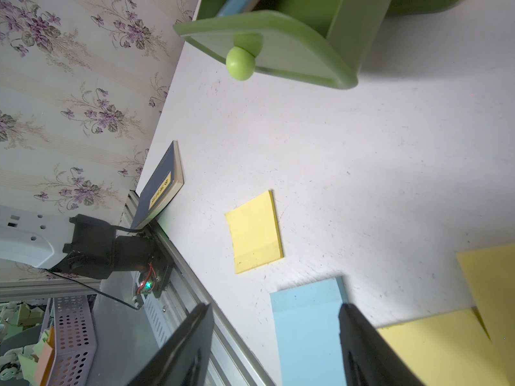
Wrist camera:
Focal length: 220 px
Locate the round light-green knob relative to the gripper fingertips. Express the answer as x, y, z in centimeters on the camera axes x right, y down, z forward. -2.4, -14.7, 7.4
